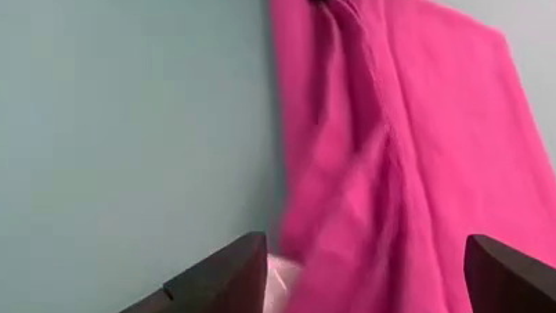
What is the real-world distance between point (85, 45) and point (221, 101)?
52 millimetres

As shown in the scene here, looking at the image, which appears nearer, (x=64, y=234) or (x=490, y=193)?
(x=64, y=234)

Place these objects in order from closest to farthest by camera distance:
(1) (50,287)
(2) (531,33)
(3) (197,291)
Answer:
(3) (197,291), (1) (50,287), (2) (531,33)

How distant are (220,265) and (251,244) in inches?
0.48

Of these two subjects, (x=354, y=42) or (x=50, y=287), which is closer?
(x=50, y=287)

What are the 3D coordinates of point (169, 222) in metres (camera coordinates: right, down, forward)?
(-0.035, 0.022, 0.152)

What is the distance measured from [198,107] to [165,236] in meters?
0.053

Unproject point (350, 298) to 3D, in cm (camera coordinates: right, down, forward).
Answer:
(2.7, 5.2, 15.9)

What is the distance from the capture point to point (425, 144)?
21.6 centimetres

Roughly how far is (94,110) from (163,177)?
3.2 centimetres

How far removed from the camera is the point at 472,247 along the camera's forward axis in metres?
0.095

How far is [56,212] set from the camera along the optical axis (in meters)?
0.139

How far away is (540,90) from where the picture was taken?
0.298 metres

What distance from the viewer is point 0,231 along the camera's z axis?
13.0 centimetres

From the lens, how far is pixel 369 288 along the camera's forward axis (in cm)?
16.2

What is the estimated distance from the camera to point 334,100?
0.201 m

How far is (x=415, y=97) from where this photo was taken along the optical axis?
23.0 centimetres

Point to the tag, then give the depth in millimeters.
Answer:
(281, 277), 155 millimeters
